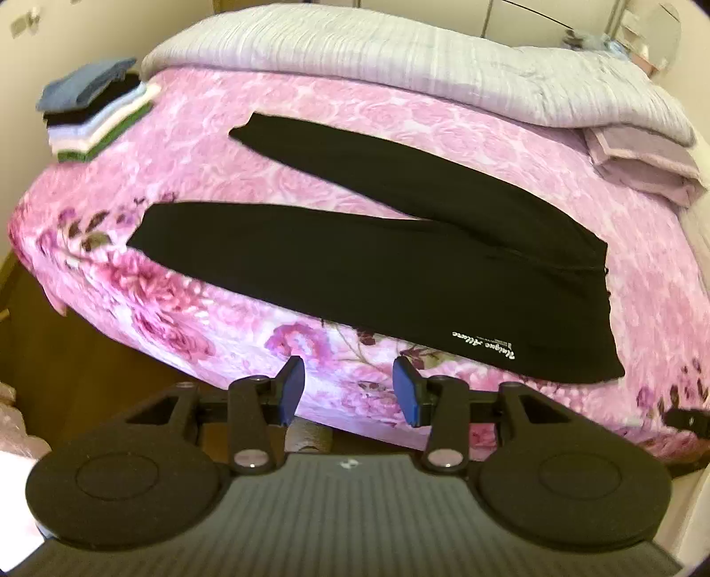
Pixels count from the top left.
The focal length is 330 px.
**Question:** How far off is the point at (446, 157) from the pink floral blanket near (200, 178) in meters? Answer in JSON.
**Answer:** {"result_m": 0.551}

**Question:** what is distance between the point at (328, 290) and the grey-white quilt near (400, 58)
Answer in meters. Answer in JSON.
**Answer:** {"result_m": 0.740}

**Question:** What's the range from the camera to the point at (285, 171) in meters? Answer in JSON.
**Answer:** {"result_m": 0.641}

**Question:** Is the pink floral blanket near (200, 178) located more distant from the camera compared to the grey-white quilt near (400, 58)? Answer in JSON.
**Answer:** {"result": false}

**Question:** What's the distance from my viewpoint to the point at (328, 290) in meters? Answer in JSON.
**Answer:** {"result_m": 0.501}

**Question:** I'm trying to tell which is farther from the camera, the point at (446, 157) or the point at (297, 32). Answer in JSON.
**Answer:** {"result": "point at (297, 32)"}

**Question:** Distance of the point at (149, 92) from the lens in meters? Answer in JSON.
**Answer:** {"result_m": 0.717}

